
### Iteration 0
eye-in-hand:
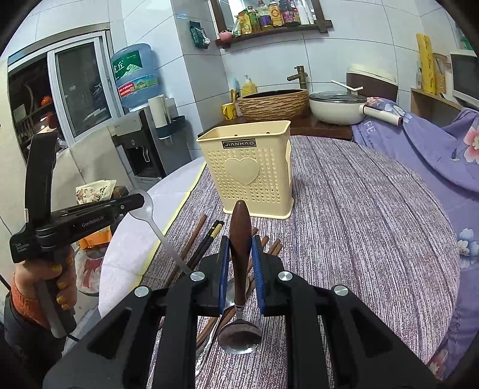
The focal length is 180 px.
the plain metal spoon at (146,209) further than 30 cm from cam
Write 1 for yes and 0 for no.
0

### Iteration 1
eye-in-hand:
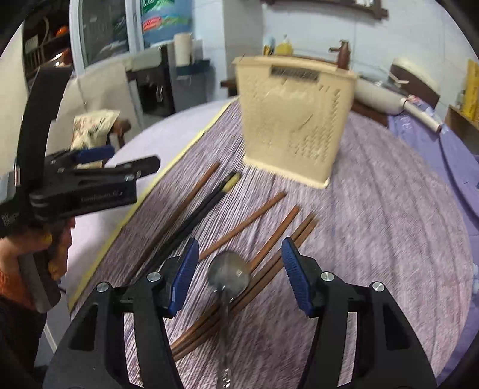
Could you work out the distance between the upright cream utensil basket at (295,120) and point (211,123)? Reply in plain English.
The upright cream utensil basket at (295,120) and point (211,123) sit about 24.7 cm from each other.
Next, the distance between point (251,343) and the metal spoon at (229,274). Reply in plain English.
Measured point to point, point (251,343) and the metal spoon at (229,274) are 6.5 cm apart.
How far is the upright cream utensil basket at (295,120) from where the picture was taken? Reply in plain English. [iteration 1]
Measured from the camera, the upright cream utensil basket at (295,120) is 19.3 cm away.
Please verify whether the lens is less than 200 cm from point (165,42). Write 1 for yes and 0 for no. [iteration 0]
1

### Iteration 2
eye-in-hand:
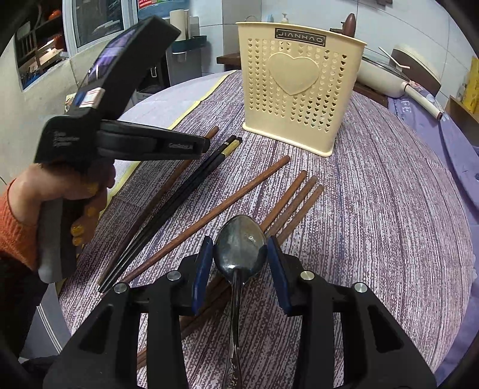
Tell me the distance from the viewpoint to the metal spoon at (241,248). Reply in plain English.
From where the picture was taken, the metal spoon at (241,248) is about 11.3 cm away.
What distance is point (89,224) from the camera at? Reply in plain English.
The image puts point (89,224) at a depth of 10.6 cm.
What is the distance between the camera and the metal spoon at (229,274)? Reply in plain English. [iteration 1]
The metal spoon at (229,274) appears at a camera distance of 14.1 cm.

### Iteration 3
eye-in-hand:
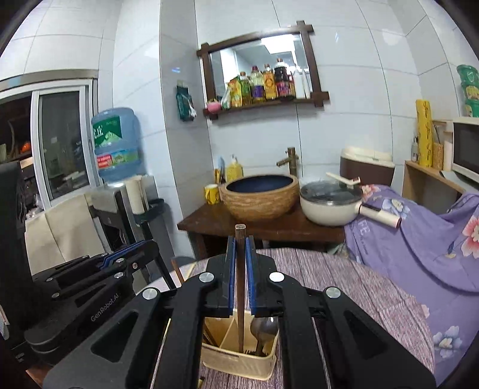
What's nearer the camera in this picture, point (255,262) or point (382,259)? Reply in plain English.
Comparing point (255,262) with point (382,259), the nearer to the camera is point (255,262).
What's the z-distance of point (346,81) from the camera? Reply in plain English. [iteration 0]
Point (346,81) sits 83.4 cm from the camera.

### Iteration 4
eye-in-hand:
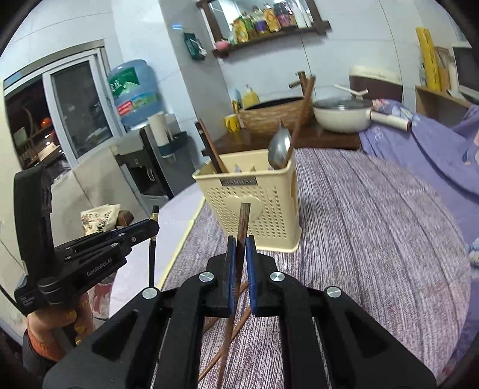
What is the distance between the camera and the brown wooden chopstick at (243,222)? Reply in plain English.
The brown wooden chopstick at (243,222) lies at roughly 14.0 cm from the camera.

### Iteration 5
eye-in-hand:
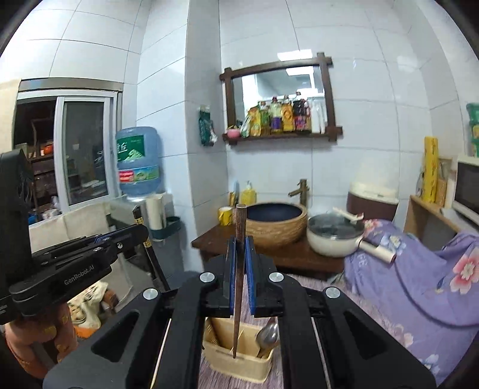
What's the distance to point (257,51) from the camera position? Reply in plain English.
The z-distance from the camera to point (257,51) is 102.2 cm.
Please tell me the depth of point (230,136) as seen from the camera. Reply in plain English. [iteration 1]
Measured from the camera, point (230,136) is 34.6 cm away.
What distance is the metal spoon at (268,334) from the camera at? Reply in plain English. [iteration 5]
The depth of the metal spoon at (268,334) is 23.5 cm.
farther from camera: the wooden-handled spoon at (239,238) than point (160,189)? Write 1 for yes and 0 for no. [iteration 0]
0
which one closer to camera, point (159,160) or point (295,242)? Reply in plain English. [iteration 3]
Weighing point (159,160) against point (295,242) for camera distance, the nearer is point (295,242).
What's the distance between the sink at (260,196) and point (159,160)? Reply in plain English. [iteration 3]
The distance from the sink at (260,196) to point (159,160) is 57.4 cm.
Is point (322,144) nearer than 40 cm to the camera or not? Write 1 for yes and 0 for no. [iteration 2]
1
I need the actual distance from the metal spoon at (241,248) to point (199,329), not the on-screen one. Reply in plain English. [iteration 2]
The real-world distance between the metal spoon at (241,248) and point (199,329) is approximately 7.1 cm.
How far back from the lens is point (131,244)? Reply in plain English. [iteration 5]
Point (131,244) has a depth from the camera of 14.1 cm.
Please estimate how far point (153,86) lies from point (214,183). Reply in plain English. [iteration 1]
From point (153,86) to point (214,183) it is 90.3 cm.
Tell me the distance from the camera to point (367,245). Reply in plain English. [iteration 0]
Measured from the camera, point (367,245) is 22.1 cm away.
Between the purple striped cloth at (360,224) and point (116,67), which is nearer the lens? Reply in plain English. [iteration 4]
In the comparison between point (116,67) and the purple striped cloth at (360,224), the closer to the camera is the purple striped cloth at (360,224).
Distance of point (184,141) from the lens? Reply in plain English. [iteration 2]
The scene depth at point (184,141) is 11.8 cm.
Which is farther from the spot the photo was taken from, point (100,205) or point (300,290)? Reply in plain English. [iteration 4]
Of the two, point (100,205) and point (300,290), the farther is point (100,205).
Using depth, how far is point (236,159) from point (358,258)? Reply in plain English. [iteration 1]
Measured point to point, point (236,159) and point (358,258) are 22.6 cm apart.
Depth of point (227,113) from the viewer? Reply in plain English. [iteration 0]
The camera is separated from point (227,113) by 113.4 cm.
